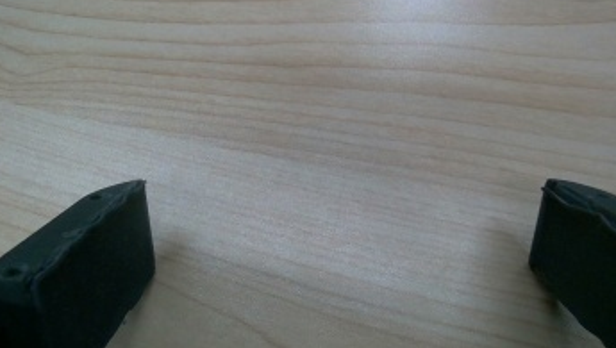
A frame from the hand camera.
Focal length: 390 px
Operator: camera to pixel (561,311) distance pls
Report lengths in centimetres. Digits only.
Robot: 9.1
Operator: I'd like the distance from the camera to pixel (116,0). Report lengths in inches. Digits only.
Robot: 5.5
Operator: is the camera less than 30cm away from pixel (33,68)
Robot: yes
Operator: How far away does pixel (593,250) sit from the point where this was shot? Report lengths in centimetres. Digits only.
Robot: 6.8
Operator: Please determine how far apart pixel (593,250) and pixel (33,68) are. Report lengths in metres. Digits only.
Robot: 0.159
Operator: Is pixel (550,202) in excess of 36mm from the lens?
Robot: yes
